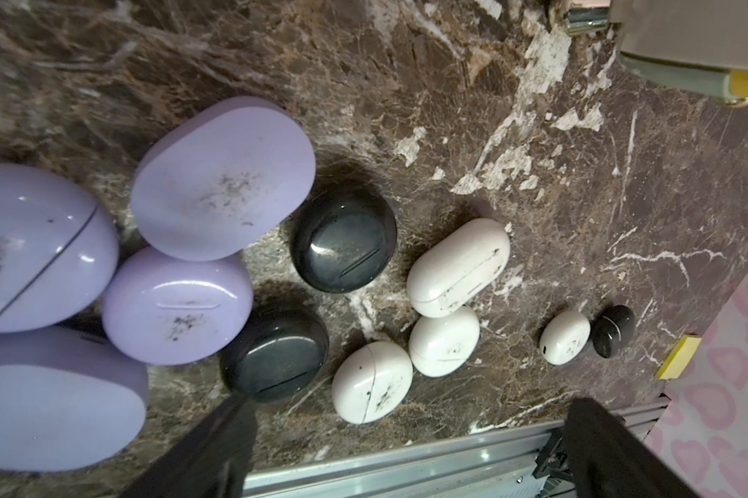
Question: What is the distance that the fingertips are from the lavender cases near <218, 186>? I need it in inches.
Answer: 3 in.

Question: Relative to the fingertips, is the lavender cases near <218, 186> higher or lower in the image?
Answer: Higher.

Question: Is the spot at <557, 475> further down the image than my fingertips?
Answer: Yes.

